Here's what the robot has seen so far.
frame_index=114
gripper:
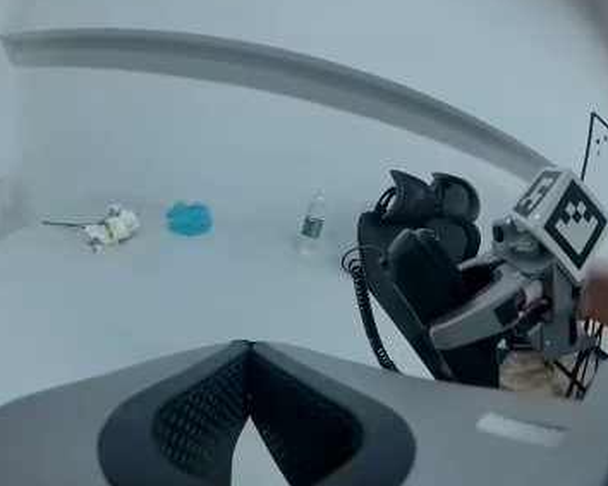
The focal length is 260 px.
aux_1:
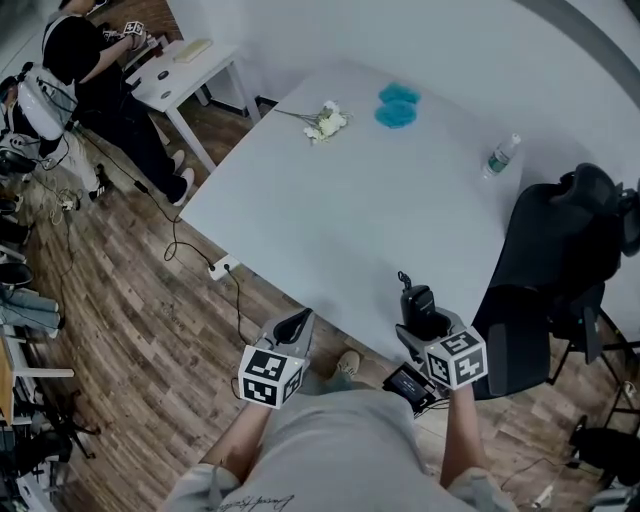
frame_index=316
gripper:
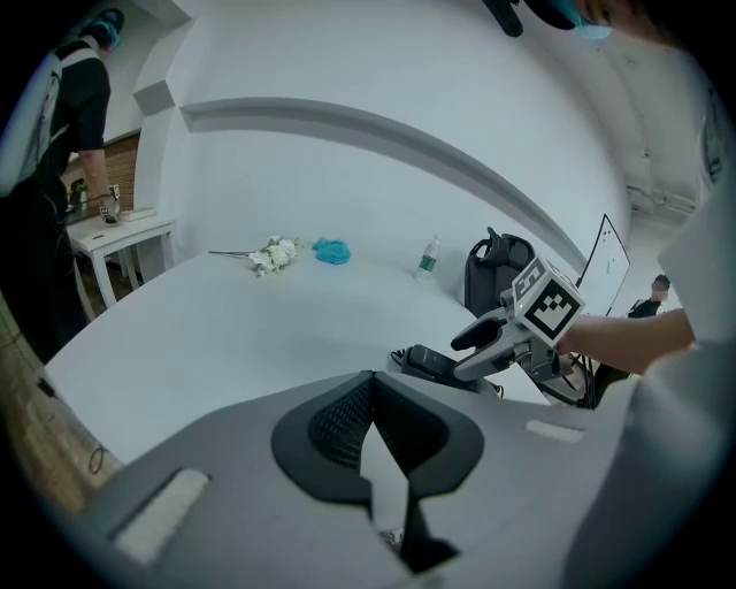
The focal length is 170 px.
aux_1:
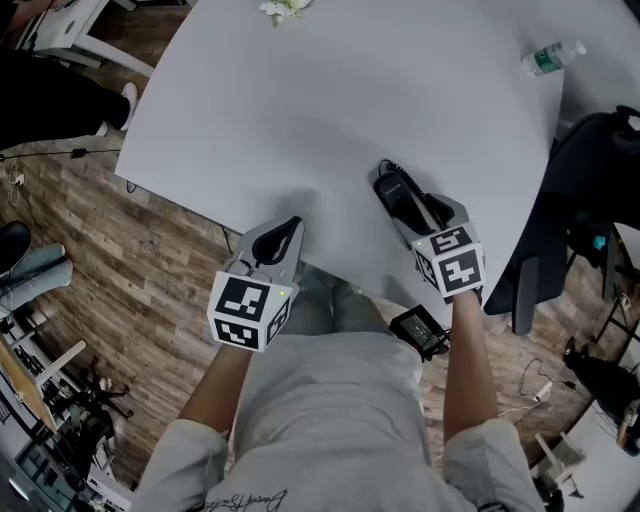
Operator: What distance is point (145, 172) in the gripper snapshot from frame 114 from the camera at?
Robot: 99.1 centimetres
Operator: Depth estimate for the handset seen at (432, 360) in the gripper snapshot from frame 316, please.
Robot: 25.6 centimetres
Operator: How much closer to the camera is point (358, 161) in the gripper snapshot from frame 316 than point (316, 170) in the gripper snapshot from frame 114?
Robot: 35.1 centimetres
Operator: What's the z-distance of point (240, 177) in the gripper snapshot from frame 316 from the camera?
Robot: 76.9 centimetres
